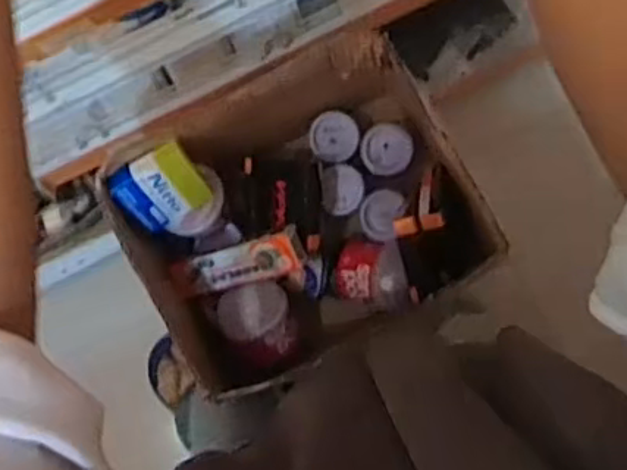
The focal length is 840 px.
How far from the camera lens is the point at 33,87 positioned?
82.5cm

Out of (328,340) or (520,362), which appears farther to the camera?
(328,340)

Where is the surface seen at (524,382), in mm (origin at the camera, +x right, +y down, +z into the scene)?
(103, 72, 407)

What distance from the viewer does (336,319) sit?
0.988 m

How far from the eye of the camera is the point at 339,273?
920mm

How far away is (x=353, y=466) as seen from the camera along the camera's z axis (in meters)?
0.372

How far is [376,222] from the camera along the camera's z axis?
928 mm

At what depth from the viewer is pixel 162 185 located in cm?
80.5

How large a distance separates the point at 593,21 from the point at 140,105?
77.9 centimetres

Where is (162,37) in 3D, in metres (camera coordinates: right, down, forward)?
(-0.152, -0.198, 0.837)

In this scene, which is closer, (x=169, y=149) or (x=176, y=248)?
(x=169, y=149)

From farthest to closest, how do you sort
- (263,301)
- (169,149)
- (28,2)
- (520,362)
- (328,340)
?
(328,340) > (263,301) > (169,149) > (28,2) > (520,362)

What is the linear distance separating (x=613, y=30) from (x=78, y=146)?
83.5 centimetres

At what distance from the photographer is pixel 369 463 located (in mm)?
373

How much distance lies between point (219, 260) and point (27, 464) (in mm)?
627

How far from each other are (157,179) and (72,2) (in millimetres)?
192

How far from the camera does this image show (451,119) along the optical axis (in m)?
0.854

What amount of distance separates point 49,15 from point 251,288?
0.357 meters

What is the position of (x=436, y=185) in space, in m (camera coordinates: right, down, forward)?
(0.132, -0.053, 0.895)

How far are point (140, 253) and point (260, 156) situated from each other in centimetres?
20.0

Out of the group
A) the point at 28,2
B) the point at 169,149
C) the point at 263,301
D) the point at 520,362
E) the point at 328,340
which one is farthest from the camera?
the point at 328,340

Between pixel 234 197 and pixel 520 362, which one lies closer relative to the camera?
pixel 520 362

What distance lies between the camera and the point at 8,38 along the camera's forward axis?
0.270 metres
